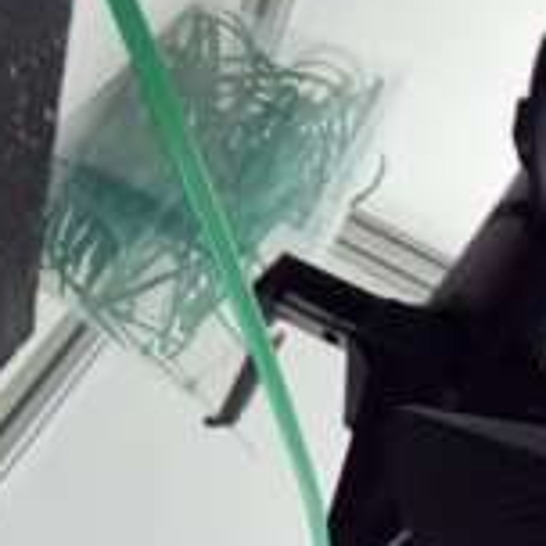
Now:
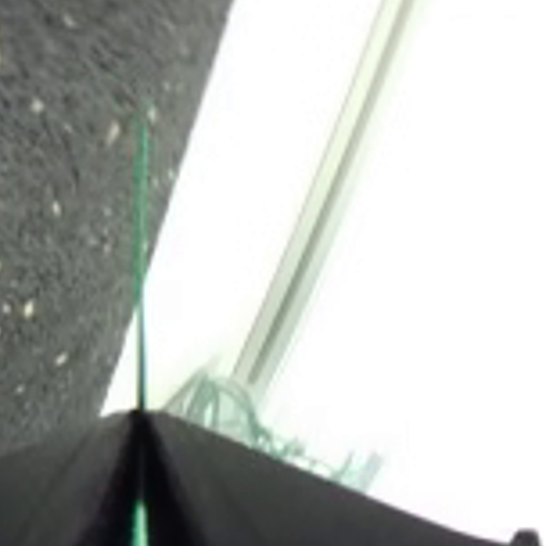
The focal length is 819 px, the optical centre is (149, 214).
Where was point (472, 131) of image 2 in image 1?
out of view
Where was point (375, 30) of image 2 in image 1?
out of view
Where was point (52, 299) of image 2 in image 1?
out of view
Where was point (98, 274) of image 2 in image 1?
out of view
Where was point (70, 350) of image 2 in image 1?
out of view
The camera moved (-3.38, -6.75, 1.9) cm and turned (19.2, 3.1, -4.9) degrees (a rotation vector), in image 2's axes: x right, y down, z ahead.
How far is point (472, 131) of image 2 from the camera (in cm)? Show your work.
Same point in image 1: out of view, so can't triangulate
Depth ≈ 64.5 cm
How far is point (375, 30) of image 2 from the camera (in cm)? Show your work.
Same point in image 1: out of view, so can't triangulate
Depth ≈ 61.5 cm
